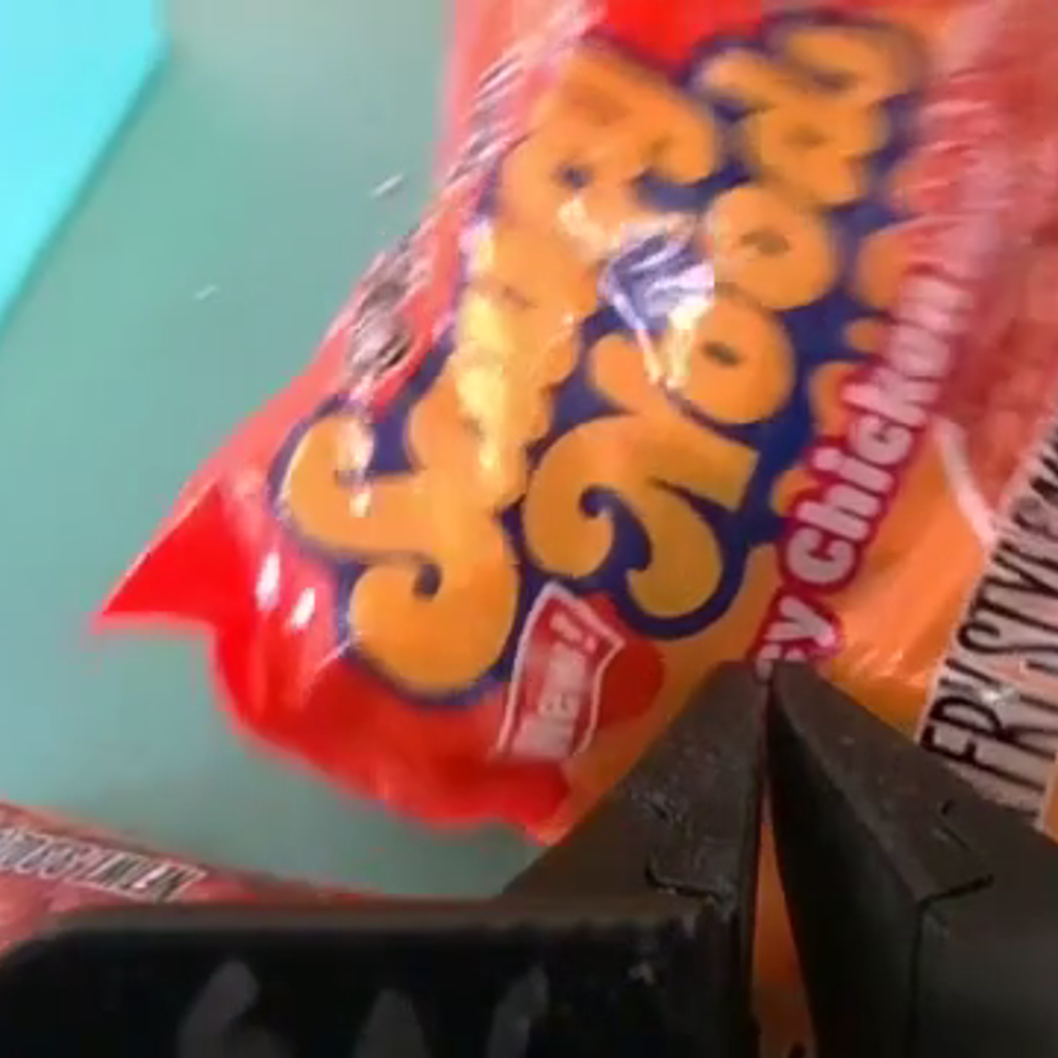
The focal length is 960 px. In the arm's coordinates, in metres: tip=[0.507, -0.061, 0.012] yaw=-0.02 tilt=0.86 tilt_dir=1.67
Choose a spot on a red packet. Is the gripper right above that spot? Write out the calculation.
Red packet: at (697, 383)
Going straight down, the gripper lands at: (763, 704)
Offset right in the picture ~ -0.004 m
Offset up in the picture ~ 0.027 m
Picture right, in the arm's axes = (cos(yaw), sin(yaw)) = (cos(-0.02), sin(-0.02)) = (1.000, -0.020)
Picture up, in the arm's axes = (-sin(yaw), cos(yaw)) = (0.020, 1.000)
Move = offset right * picture right + offset up * picture up = -0.004 * (1.000, -0.020) + 0.027 * (0.020, 1.000) = (-0.003, 0.027) m
Target = tip + move = (0.507, -0.061) + (-0.003, 0.027) = (0.504, -0.034) m
Length of the move = sqrt((-0.003)**2 + 0.027**2) = 0.027 m
Lined up (within 0.02 m)? 0.027 >= 0.02, so no
